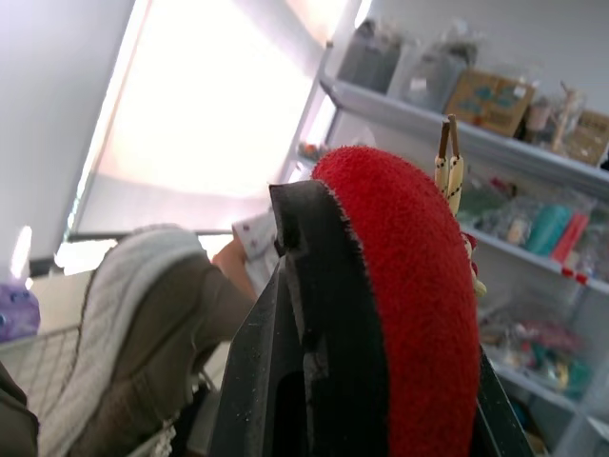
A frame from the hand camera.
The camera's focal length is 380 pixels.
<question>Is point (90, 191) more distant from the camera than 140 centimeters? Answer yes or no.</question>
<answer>no</answer>
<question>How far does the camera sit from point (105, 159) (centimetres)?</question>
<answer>roughly 108.1 centimeters</answer>
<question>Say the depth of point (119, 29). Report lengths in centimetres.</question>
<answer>roughly 95.0 centimeters</answer>
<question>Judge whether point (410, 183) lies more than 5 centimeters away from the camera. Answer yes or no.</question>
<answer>yes</answer>
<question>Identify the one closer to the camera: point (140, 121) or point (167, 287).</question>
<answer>point (167, 287)</answer>
